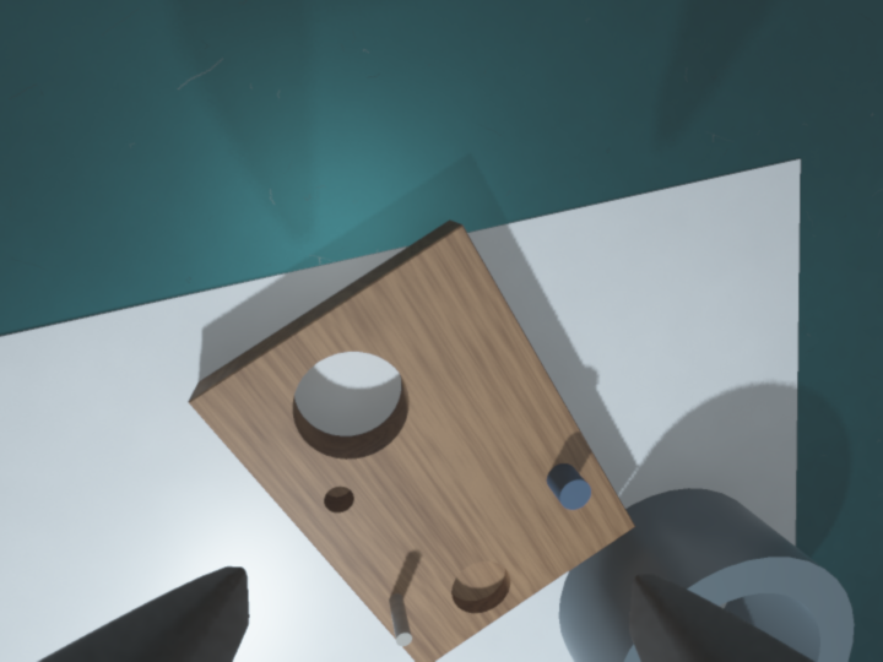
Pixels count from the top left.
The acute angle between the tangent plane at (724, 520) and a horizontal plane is 90 degrees.
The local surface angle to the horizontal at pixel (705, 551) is 90 degrees.
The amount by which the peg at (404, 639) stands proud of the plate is 1.9 centimeters.
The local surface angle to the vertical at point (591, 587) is 0 degrees.
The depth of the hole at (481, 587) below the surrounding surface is 0.7 centimeters.
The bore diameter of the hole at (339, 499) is 1.1 centimeters.
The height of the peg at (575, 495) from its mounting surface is 1.2 centimeters.
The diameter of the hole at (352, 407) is 3.9 centimeters.
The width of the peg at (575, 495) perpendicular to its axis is 1.2 centimeters.
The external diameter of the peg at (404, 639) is 0.6 centimeters.
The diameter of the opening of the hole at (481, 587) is 2.4 centimeters.
